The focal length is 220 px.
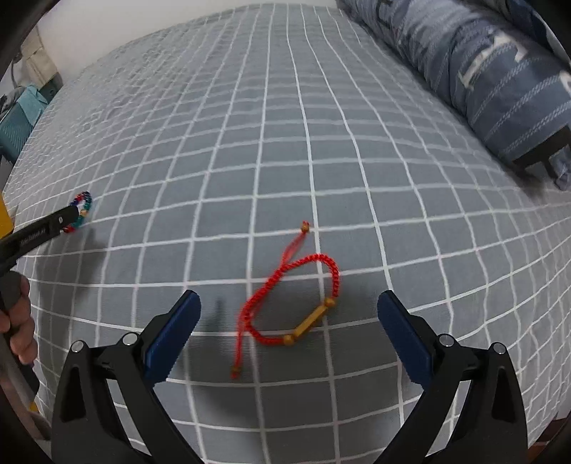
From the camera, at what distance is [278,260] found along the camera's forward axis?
0.158 m

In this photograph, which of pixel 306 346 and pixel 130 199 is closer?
pixel 306 346

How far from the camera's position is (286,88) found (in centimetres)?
28.4

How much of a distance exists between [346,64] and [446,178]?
0.319 m

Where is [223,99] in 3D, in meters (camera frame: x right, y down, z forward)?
(-0.103, -0.200, 0.277)

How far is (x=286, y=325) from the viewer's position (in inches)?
5.39

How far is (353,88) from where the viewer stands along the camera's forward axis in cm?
28.9

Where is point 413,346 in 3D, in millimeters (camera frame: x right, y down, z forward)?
(48, 45, 69)

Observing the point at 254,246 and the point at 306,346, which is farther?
the point at 254,246

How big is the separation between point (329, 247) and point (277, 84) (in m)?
0.282

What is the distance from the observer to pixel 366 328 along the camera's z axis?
0.134 metres

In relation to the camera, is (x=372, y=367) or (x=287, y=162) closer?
(x=372, y=367)

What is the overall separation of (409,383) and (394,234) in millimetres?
119

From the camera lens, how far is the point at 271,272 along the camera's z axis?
0.154m

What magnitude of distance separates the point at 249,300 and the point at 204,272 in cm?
4.2

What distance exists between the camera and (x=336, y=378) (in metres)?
0.121

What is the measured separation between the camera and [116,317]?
0.133 metres

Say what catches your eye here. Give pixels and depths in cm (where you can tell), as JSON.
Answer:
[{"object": "blue striped duvet", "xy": [481, 64]}, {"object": "gold tube", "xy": [310, 321], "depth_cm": 13.5}]
